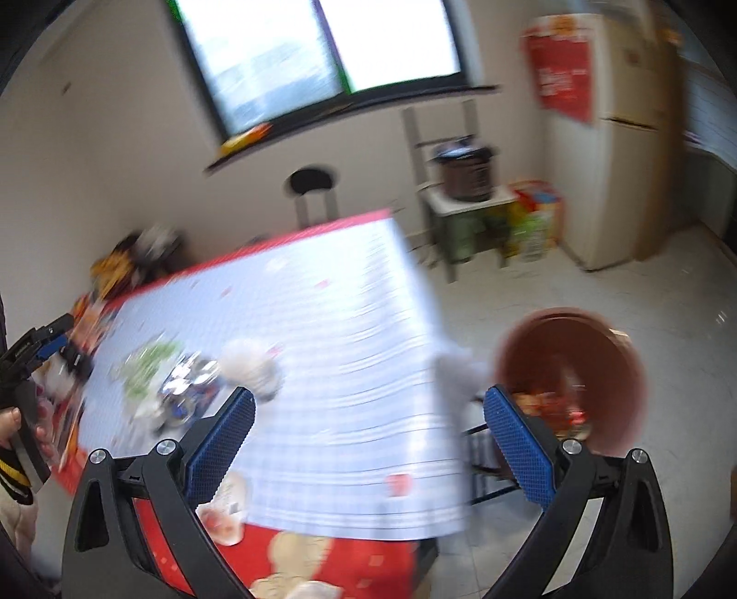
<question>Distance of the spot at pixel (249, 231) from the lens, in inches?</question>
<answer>57.6 in.</answer>
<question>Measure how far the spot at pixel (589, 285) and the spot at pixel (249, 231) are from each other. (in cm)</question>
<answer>188.4 cm.</answer>
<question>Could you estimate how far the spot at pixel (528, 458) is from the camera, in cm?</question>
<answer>6.9 cm.</answer>
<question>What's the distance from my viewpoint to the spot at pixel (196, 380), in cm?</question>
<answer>37.3 cm.</answer>
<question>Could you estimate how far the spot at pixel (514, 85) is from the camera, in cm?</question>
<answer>102.3 cm.</answer>
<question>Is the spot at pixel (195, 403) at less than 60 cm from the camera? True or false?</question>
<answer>True.</answer>
